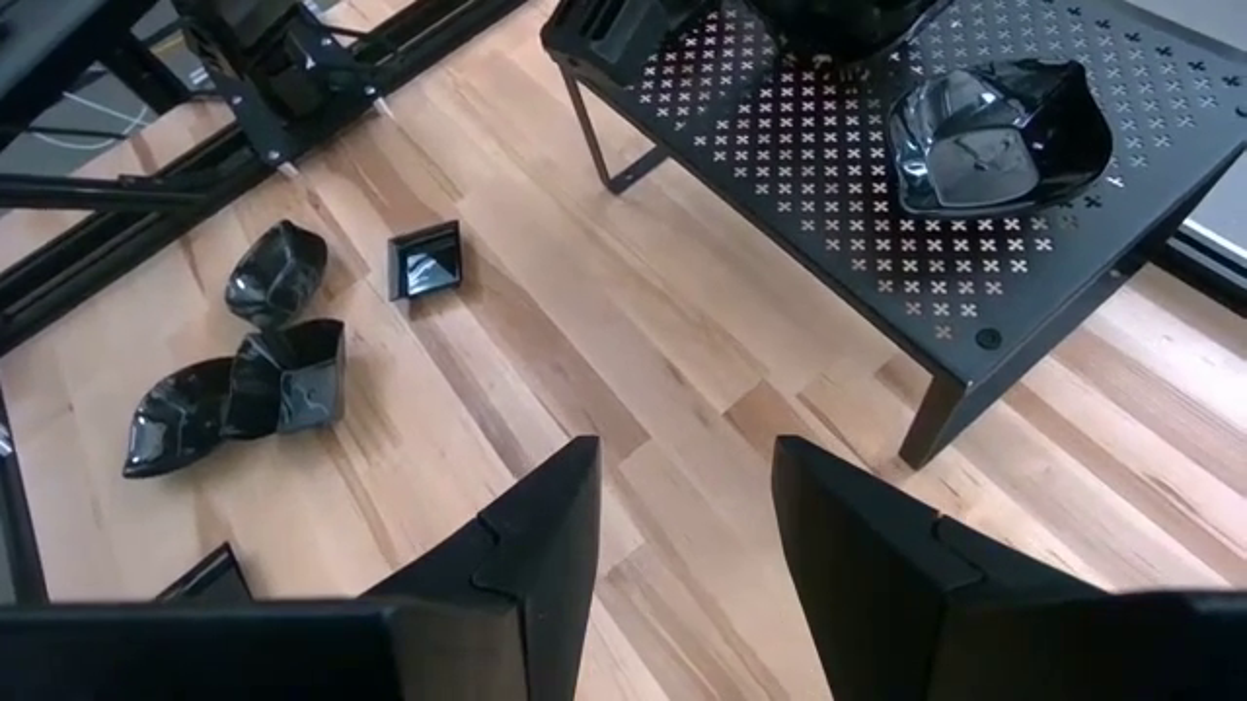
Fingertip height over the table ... 0.289 meters
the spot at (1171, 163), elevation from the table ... 0.136 meters
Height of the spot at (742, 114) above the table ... 0.136 meters
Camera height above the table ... 0.395 meters
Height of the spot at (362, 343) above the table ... 0.000 meters
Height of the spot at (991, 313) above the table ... 0.136 meters
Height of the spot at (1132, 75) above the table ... 0.136 meters
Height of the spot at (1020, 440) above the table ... 0.000 meters
